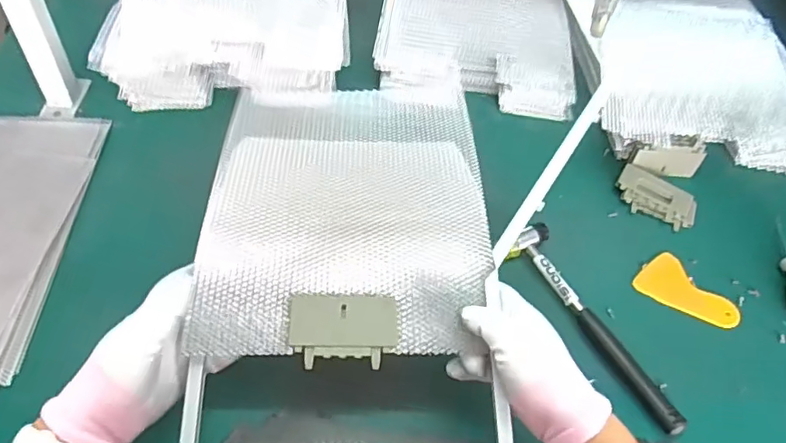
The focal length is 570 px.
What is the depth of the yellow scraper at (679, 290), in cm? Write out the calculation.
Edge pixels: (640, 269), (741, 319)
Actual size: about 12.1 cm
Size in pixels = sqrt((741 - 640)^2 + (319 - 269)^2) = 113 px
Distance = focal length * actual size / size in pixels = 570 * 12.1 / 113 = 61.0 cm
